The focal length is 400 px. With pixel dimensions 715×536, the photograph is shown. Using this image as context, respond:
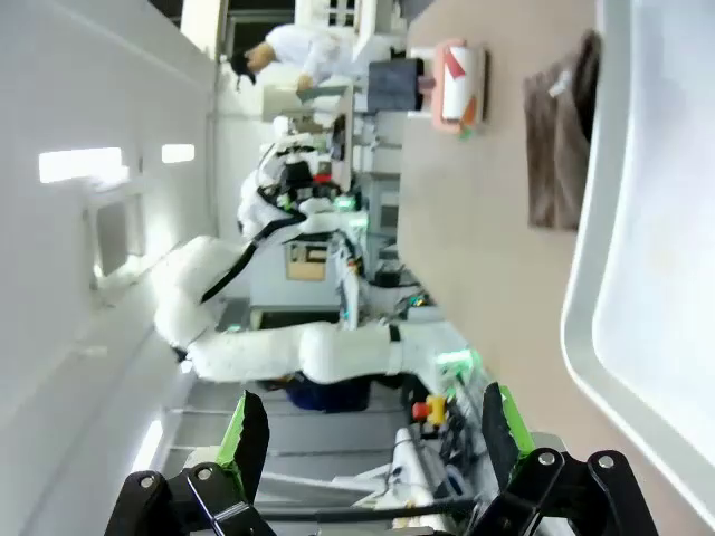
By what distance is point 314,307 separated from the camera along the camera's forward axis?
18.879ft

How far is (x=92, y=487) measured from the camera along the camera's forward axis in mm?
2030

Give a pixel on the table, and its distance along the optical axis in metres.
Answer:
(482,245), 0.547 metres

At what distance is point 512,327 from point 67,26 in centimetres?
284.5

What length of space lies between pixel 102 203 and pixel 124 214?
0.383 metres

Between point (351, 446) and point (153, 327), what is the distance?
2.242 meters

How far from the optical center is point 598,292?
0.961 ft

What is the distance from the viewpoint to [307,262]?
331.6 cm

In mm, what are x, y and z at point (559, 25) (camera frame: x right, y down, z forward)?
(204, -254, 322)

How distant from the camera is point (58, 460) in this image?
173.7cm

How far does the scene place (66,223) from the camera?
6.807ft

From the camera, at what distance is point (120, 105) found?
265.9cm

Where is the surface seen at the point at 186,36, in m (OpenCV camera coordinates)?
(-2.024, -2.825, 3.931)

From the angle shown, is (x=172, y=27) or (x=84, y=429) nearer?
(x=84, y=429)

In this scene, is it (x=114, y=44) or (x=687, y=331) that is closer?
(x=687, y=331)

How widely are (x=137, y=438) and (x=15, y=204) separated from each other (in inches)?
85.59

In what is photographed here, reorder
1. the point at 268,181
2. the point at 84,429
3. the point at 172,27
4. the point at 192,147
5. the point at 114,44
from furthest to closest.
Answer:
the point at 192,147 > the point at 172,27 > the point at 114,44 > the point at 84,429 > the point at 268,181

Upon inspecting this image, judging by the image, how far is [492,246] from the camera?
0.513m
